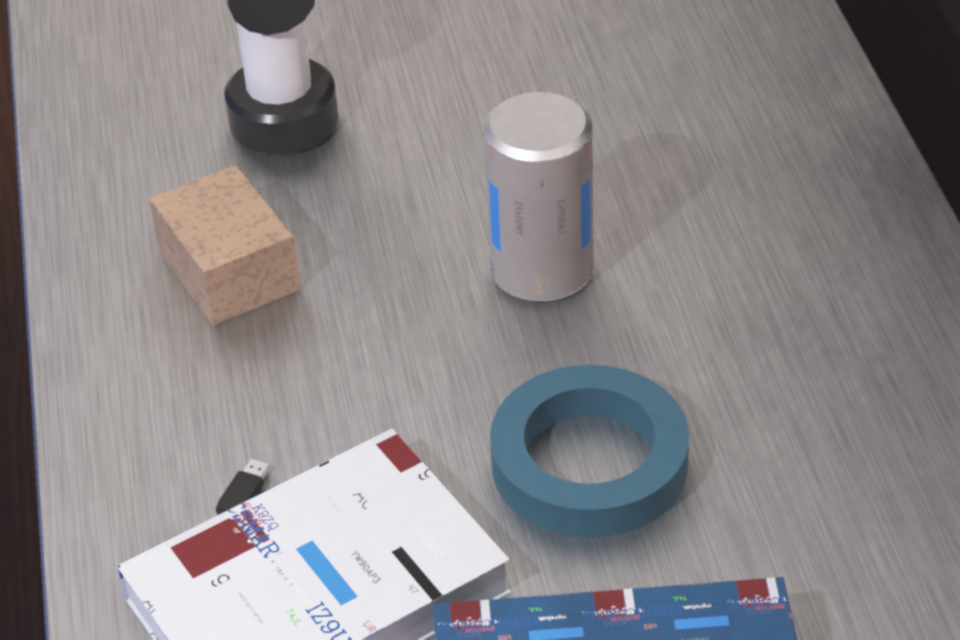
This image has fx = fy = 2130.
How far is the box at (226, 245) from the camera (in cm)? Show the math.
Real size ≈ 9.4 cm
Endpoints: (200, 179), (252, 308)
Size in pixels = sqrt((252 - 200)^2 + (308 - 179)^2) = 139 px
Distance = focal length * real size / size in pixels = 2130 * 9.4 / 139 = 144.0 cm
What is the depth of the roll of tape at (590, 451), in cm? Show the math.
Real size ≈ 11.3 cm
Endpoints: (491, 451), (688, 451)
Size in pixels = 688 - 491 = 197 px
Distance = focal length * real size / size in pixels = 2130 * 11.3 / 197 = 122.2 cm
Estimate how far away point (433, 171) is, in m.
1.448
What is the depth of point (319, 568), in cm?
116.0
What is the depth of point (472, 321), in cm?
133.8
